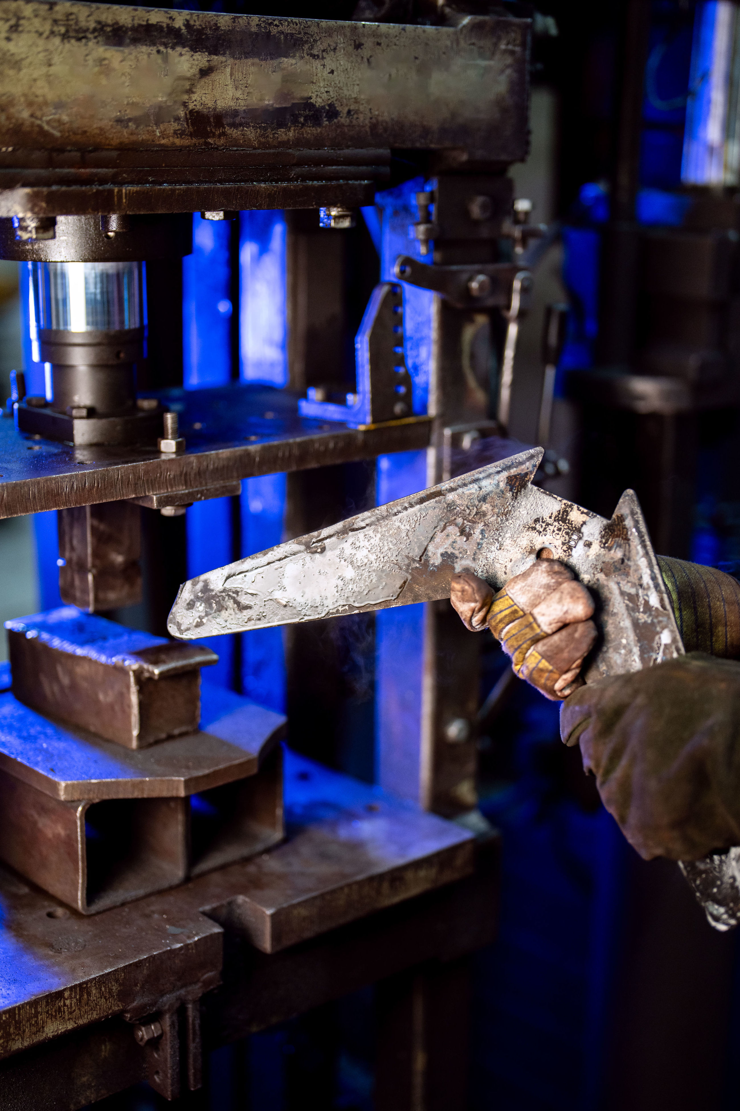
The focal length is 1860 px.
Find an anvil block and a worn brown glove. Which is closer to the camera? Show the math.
Anvil block: at (106, 677), depth ~ 163.1 cm
Worn brown glove: at (533, 622), depth ~ 139.6 cm
Compare the depths: 139.6 < 163.1
Closer: worn brown glove
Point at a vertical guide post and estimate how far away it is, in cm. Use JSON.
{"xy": [451, 397], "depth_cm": 178.0}
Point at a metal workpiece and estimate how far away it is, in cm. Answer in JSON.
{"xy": [439, 550], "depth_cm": 145.2}
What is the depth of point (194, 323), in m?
1.939
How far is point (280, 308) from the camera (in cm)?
188.1
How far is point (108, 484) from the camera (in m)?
1.492
